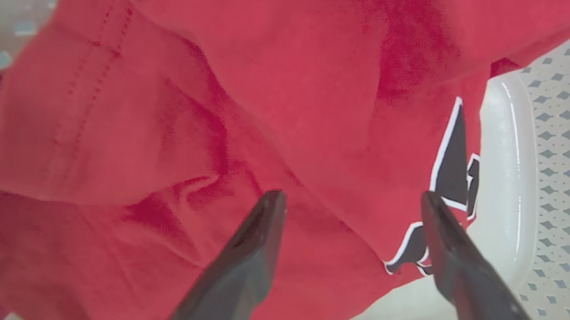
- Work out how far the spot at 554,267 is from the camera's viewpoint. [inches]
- Estimated at 6.7 in.
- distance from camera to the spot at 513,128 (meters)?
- 0.199 m.
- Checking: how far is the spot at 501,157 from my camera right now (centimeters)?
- 20.5 cm.
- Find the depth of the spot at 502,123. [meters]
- Somewhere near 0.204 m.
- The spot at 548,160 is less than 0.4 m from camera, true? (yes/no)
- yes
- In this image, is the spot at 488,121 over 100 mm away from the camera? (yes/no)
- yes
